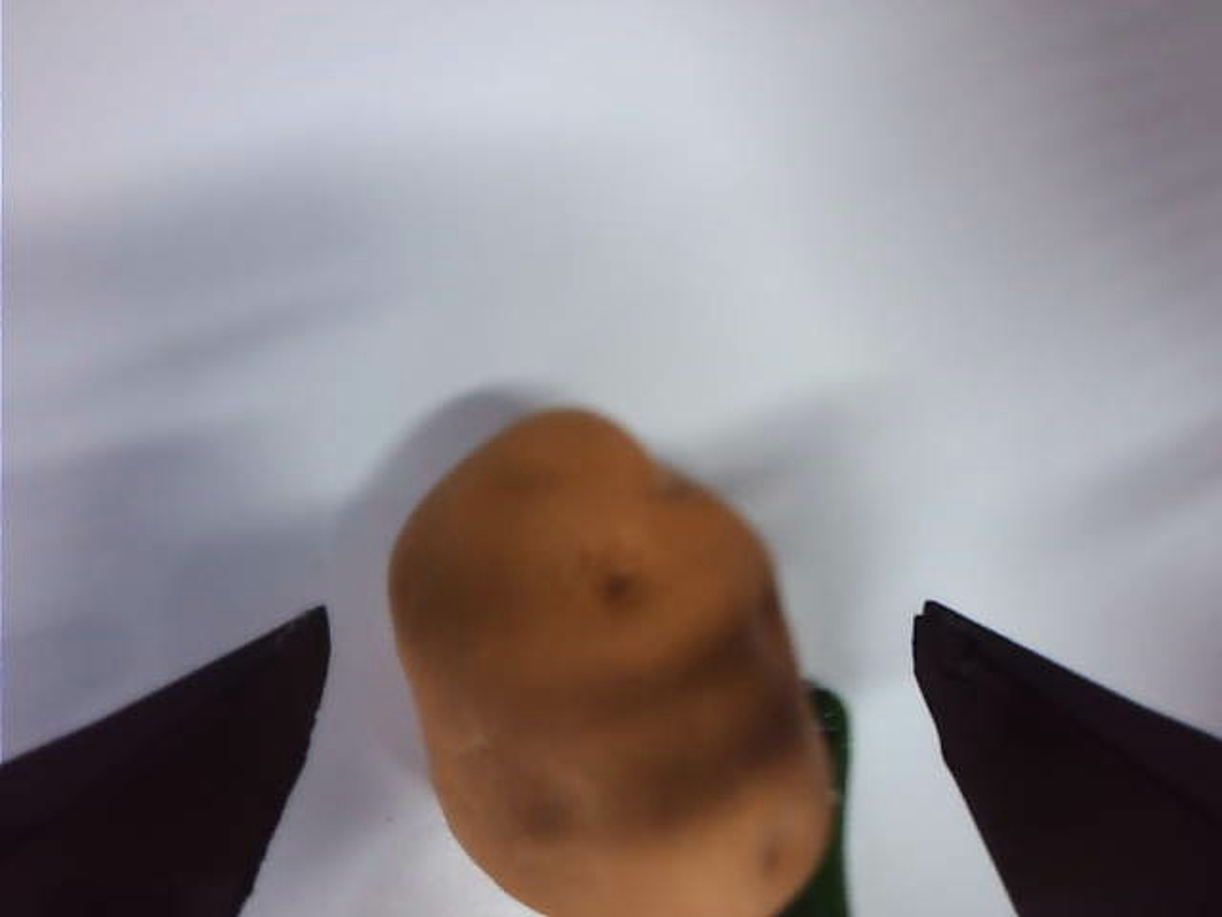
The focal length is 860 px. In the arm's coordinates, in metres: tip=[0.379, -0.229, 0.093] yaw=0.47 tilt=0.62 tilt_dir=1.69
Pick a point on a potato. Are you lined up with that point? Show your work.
Potato: pixel (602, 671)
Where the gripper would land, going straight down: (618, 667)
Error right in the picture ≈ -0.003 m
Error up in the picture ≈ -0.001 m
Picture right, in the arm's axes = (cos(yaw), sin(yaw)) = (cos(0.47), sin(0.47)) = (0.892, 0.453)
Picture up, in the arm's axes = (-sin(yaw), cos(yaw)) = (-0.453, 0.892)
Move = error right × picture right + error up × picture up = -0.003 × (0.892, 0.453) + (-0.001) × (-0.453, 0.892) = (-0.002, -0.002) m
New position = tip + move = (0.379, -0.229) + (-0.002, -0.002) = (0.377, -0.231) m
Length of the move = √((-0.002)² + (-0.002)²) = 0.003 m
Lined up (within 0.02 m)? 0.003 < 0.02, so yes
